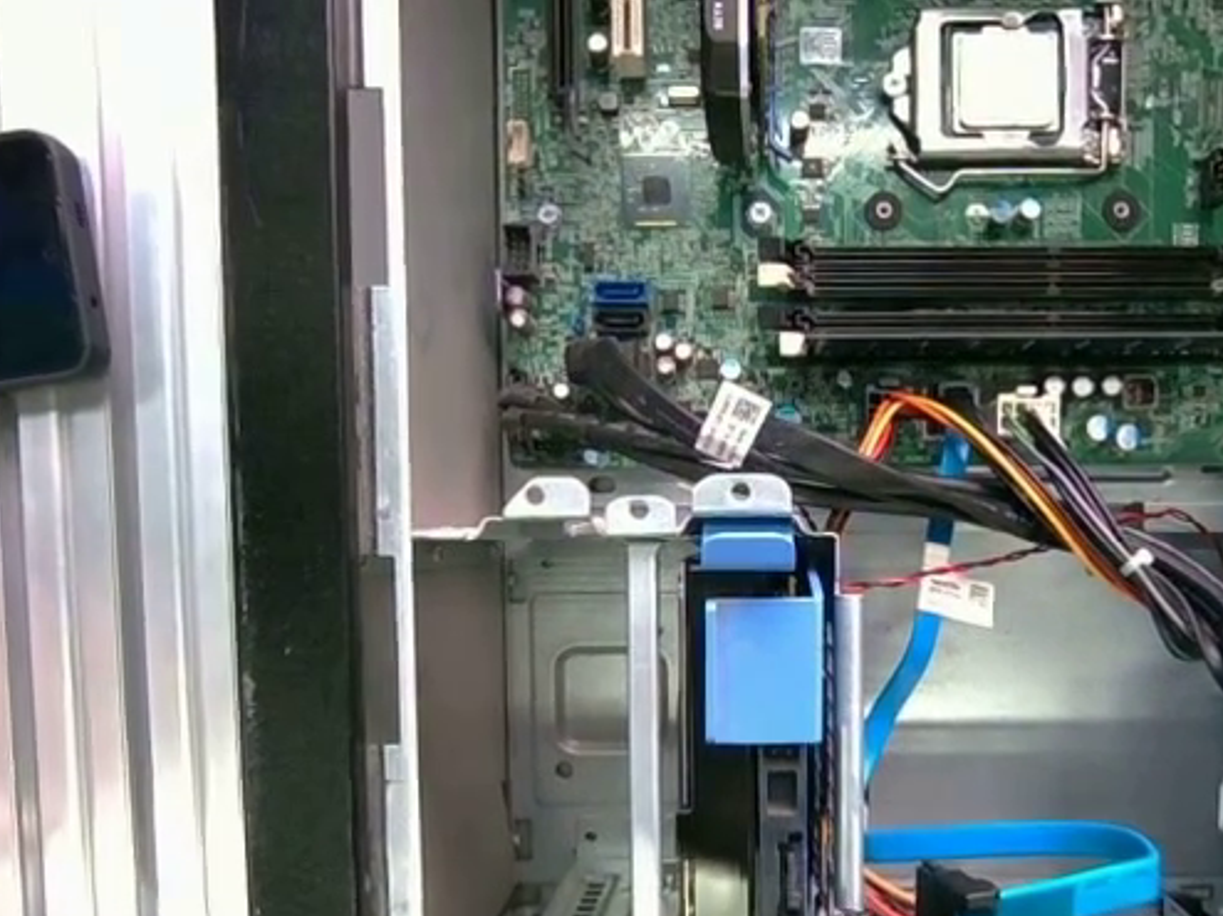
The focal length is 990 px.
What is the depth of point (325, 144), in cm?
15.1
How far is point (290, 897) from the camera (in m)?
0.159
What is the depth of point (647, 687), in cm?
17.7
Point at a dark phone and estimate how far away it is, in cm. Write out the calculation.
Pixel: (30, 283)
Edges: (35, 132), (35, 382)
Span in the image = 382 − 132 = 250 px
Actual span ≈ 7.9 cm
Depth = focal length × actual span ÷ span in the image = 990 × 7.9 ÷ 250 = 31.3 cm
